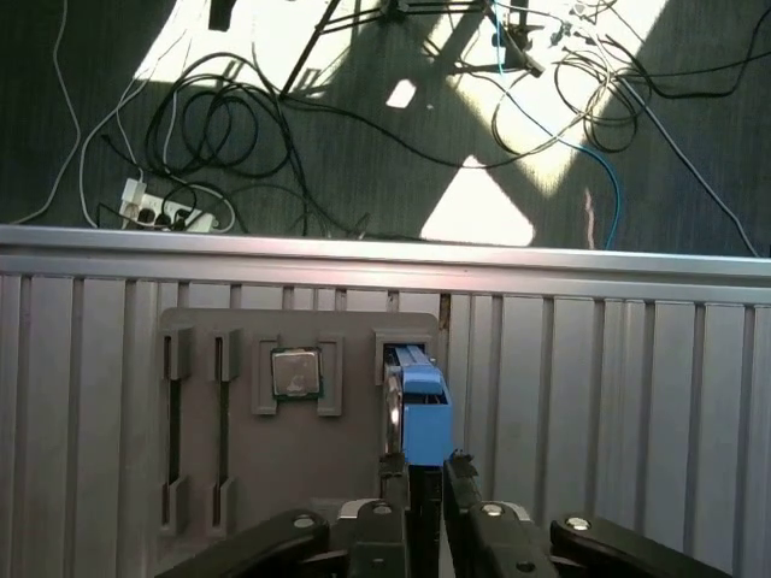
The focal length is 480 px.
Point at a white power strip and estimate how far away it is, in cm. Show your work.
Location: (135, 199)
Opposite edges: (122, 195), (212, 228)
Apparent size = √((212 - 122)² + (228 - 195)²) = 96 px
Real size ≈ 23.7 cm
Depth = focal length · real size / apparent size = 480 · 23.7 / 96 = 118.5 cm
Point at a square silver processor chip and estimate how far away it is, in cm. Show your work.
Location: (295, 366)
Opposite edges: (272, 373), (321, 373)
Apparent size = 321 - 272 = 49 px
Real size ≈ 3.5 cm
Depth = focal length · real size / apparent size = 480 · 3.5 / 49 = 34.3 cm
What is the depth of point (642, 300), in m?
0.365
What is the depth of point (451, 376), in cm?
36.3
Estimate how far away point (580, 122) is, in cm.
118.5
